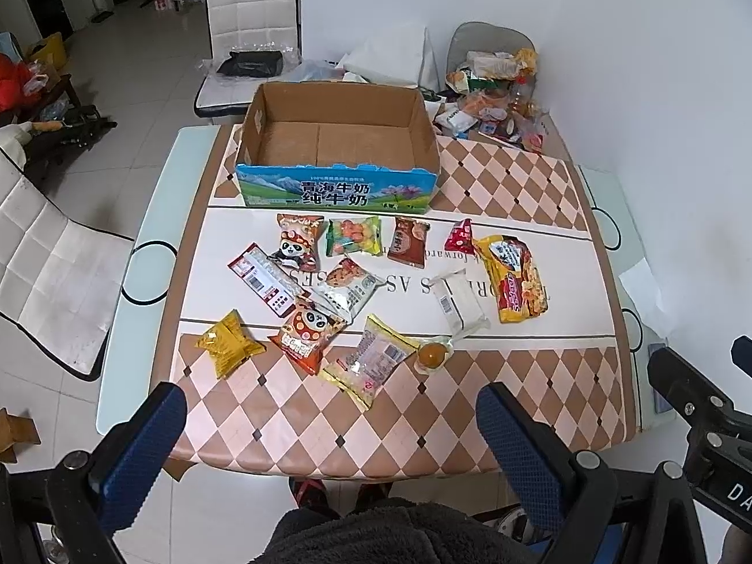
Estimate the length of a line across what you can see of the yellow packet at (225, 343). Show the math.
True size ≈ 6.6 cm
Edge pixels: (212, 326), (241, 363)
Size in pixels = √((241 − 212)² + (363 − 326)²) = 47 px
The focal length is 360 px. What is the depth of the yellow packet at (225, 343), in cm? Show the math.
Depth = focal length × true size ÷ size in pixels = 360 × 6.6 ÷ 47 = 50.6 cm
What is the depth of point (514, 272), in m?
0.53
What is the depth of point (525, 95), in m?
0.96
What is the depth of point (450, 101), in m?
1.02
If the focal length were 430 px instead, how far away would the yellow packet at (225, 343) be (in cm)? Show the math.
Depth = focal length × true size ÷ size in pixels = 430 × 6.6 ÷ 47 = 60.4 cm
